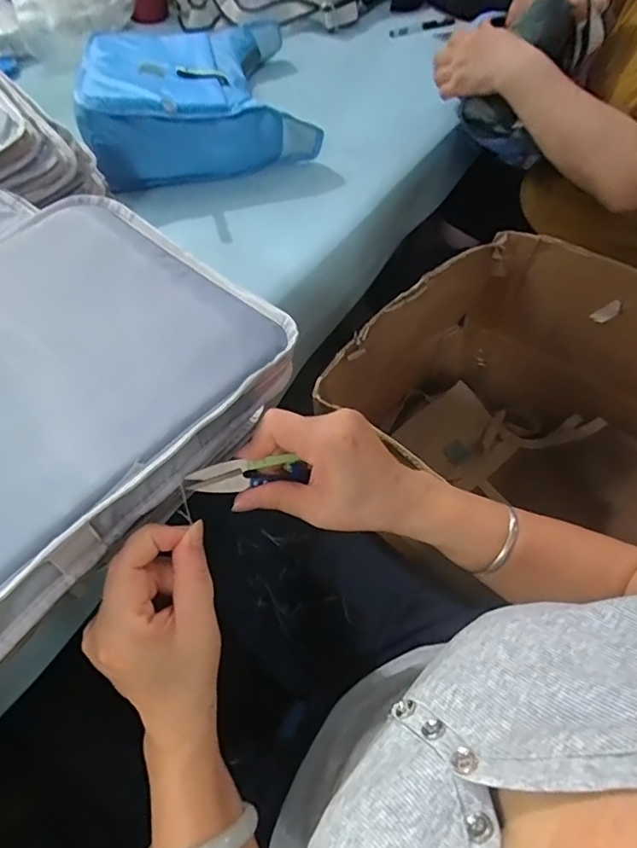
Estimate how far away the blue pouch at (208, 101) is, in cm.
73.3
